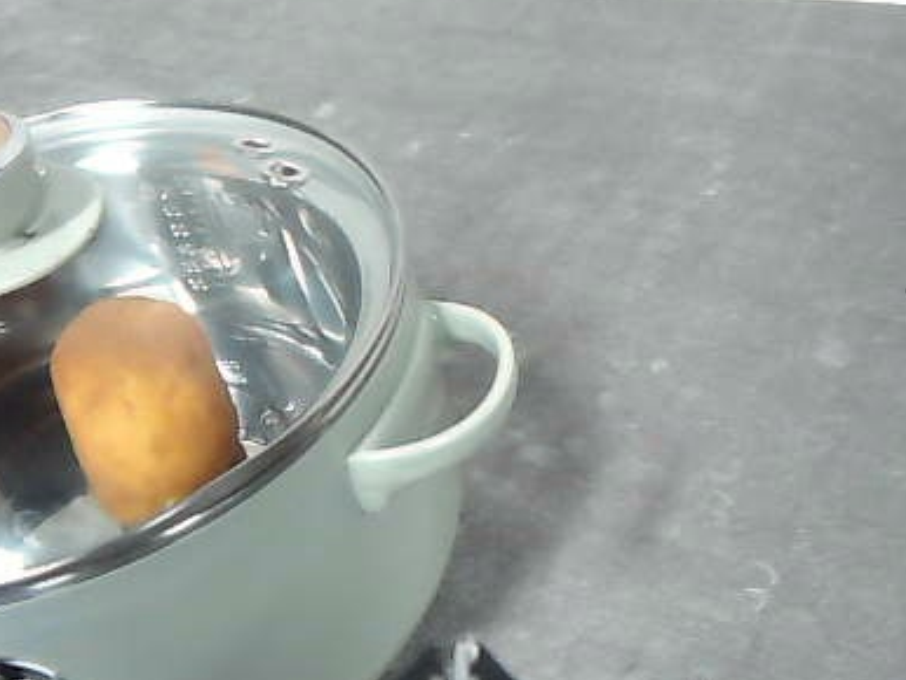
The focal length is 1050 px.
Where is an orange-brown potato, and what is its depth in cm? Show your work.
Location: (144, 402)
Edges: (69, 431), (218, 375)
Span in the image = √((218 − 69)² + (431 − 375)²) = 159 px
Real span ≈ 5.2 cm
Distance from the camera = focal length × real span / span in the image = 1050 × 5.2 / 159 = 34.3 cm
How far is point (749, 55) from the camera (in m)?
0.66
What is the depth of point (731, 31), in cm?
68.7
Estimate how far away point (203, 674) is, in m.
0.30
